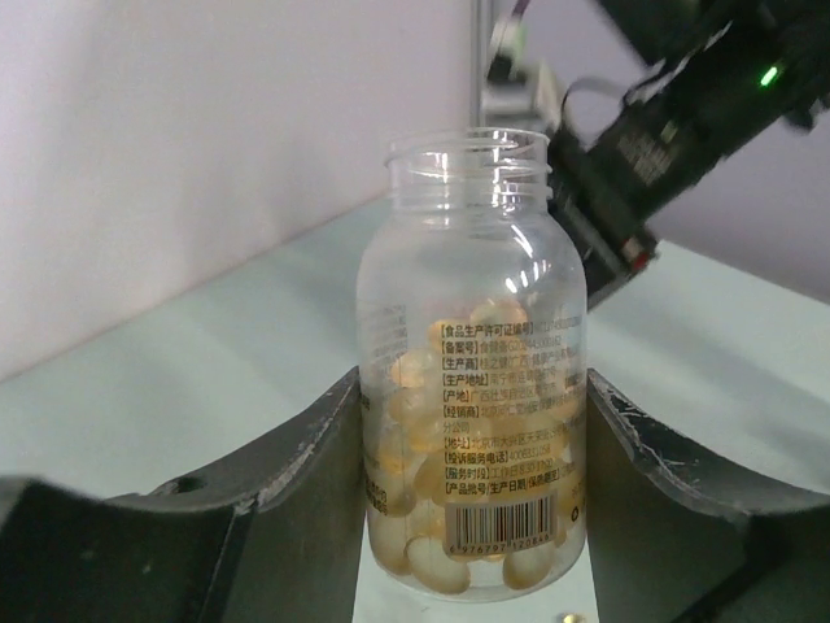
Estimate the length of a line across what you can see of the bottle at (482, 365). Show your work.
Actual size ≈ 4.8 cm
Opposite edges: (359, 365), (585, 365)
Apparent size = 585 − 359 = 226 px
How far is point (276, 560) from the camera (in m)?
0.075
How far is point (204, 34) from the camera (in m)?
0.549
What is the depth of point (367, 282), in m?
0.117
